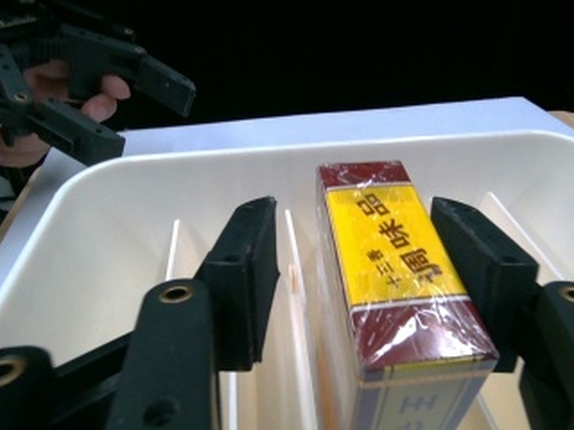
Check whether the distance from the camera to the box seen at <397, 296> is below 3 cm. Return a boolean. False
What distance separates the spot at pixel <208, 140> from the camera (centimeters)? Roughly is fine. About 37 cm.
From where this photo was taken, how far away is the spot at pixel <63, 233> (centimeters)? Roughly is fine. Roughly 15 cm.
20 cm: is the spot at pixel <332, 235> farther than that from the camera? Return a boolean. False
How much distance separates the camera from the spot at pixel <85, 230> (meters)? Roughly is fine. Roughly 0.17 m.
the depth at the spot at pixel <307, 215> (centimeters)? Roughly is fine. Approximately 20 cm.
